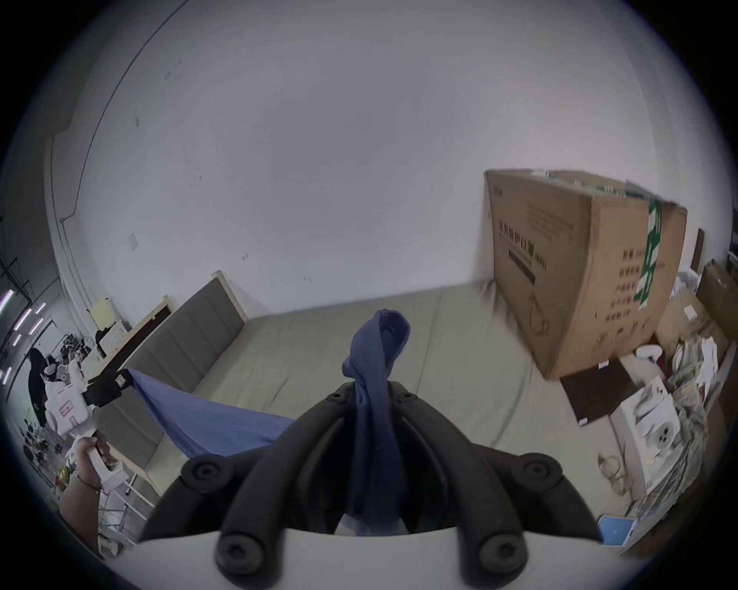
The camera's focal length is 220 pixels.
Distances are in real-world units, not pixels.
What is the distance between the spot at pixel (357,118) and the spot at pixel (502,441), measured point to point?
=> ~1152 millimetres.
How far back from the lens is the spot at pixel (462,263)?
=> ~952 millimetres.
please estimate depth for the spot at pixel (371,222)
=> ~918 millimetres.
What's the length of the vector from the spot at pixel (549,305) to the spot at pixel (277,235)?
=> ~1131 millimetres.
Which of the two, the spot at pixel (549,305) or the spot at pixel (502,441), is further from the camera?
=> The spot at pixel (549,305).
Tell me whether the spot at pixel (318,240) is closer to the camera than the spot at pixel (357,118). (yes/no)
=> No.
